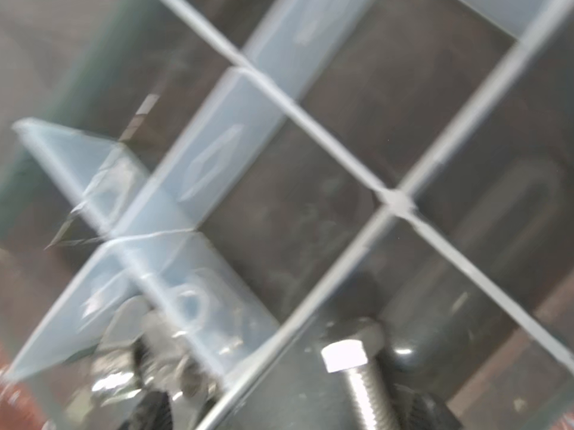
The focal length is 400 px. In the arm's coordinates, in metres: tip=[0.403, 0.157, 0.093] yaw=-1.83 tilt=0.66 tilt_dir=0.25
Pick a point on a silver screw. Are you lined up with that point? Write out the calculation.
Silver screw: pixel (369, 408)
Where the gripper would land if it went straight down: (333, 347)
Offset right in the picture ~ 0.011 m
Offset up in the picture ~ -0.022 m
Picture right, in the arm's axes = (cos(yaw), sin(yaw)) = (cos(-1.83), sin(-1.83)) = (-0.256, -0.967)
Picture up, in the arm's axes = (-sin(yaw), cos(yaw)) = (0.967, -0.256)
Move = offset right * picture right + offset up * picture up = 0.011 * (-0.256, -0.967) + (-0.022) * (0.967, -0.256) = (-0.024, -0.005) m
Goal = tip + move = (0.403, 0.157) + (-0.024, -0.005) = (0.379, 0.152) m
Length of the move = sqrt((-0.024)**2 + (-0.005)**2) = 0.025 m
Lined up (within 0.02 m)? 0.025 >= 0.02, so no
